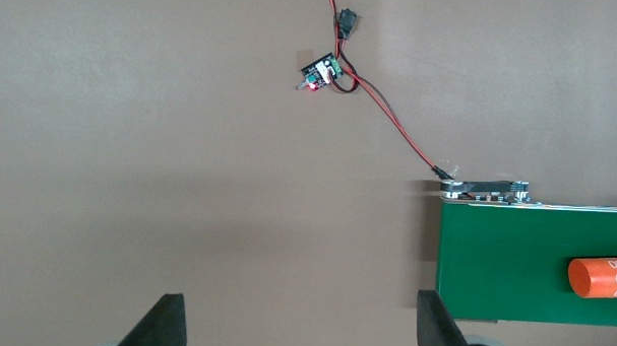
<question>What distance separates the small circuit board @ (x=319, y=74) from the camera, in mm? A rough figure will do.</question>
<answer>543</answer>
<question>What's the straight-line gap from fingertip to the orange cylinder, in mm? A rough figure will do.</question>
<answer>443</answer>
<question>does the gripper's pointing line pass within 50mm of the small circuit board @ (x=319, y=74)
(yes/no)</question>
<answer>no</answer>
